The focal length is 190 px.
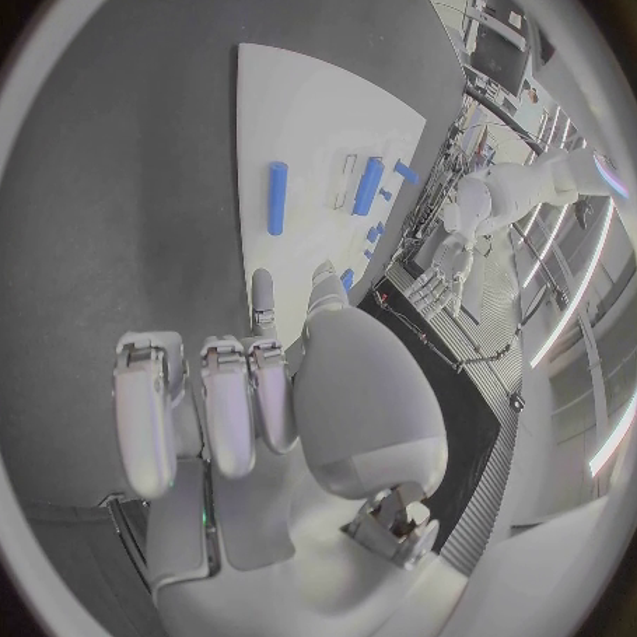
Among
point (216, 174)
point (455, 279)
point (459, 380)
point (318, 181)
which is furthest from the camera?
point (459, 380)

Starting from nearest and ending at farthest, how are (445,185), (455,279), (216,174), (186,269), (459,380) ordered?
(216,174) < (186,269) < (455,279) < (445,185) < (459,380)

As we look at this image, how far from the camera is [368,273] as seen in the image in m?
0.682

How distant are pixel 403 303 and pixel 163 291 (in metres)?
1.370

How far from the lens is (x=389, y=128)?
0.208 meters

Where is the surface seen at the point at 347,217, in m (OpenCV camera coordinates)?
(0.046, -0.125, 0.276)

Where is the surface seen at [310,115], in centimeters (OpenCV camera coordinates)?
(-0.5, -13.5, 12.3)

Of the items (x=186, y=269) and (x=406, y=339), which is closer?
(x=186, y=269)

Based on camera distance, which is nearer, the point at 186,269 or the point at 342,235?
the point at 186,269

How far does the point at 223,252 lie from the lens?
0.152 m

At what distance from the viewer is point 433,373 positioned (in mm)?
1155

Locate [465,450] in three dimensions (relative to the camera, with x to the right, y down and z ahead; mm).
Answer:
(1048, 743, 987)

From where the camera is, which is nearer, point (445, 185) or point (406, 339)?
point (445, 185)

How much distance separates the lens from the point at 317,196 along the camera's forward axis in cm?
19.4

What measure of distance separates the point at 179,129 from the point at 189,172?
25mm

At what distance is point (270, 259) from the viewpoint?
201mm

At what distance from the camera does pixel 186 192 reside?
3.78 inches

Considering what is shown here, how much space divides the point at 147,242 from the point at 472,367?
5.680 ft

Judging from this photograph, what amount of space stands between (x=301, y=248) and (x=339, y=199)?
0.226 ft

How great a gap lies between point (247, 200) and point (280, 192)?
27 mm

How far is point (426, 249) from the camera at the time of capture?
844 millimetres

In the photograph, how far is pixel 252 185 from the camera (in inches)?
5.06

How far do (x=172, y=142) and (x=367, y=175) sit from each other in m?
0.204
